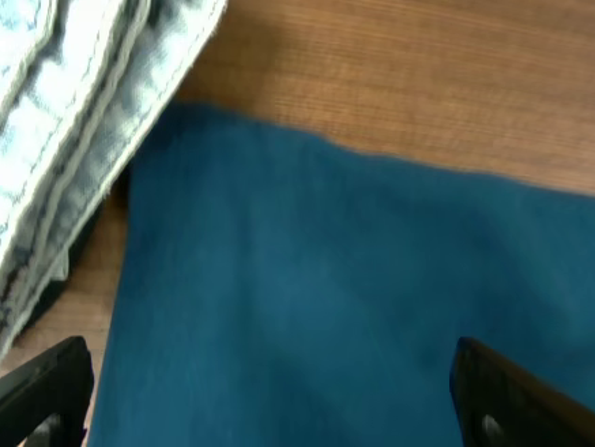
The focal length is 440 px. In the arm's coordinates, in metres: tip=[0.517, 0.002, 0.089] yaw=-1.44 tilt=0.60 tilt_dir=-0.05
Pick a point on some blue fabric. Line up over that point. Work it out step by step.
Blue fabric: at (324, 258)
Going straight down, the gripper lands at: (245, 311)
Error right in the picture ~ 0.034 m
Error up in the picture ~ 0.023 m
Picture right, in the arm's axes = (cos(yaw), sin(yaw)) = (cos(-1.44), sin(-1.44)) = (0.130, -0.991)
Picture up, in the arm's axes = (-sin(yaw), cos(yaw)) = (0.991, 0.130)
Move = error right * picture right + error up * picture up = 0.034 * (0.130, -0.991) + 0.023 * (0.991, 0.130) = (0.027, -0.031) m
New position = tip + move = (0.517, 0.002) + (0.027, -0.031) = (0.544, -0.029) m
Distance to move = sqrt(0.027**2 + (-0.031)**2) = 0.041 m
Lined up before moving (within 0.02 m)? 0.041 >= 0.02, so no
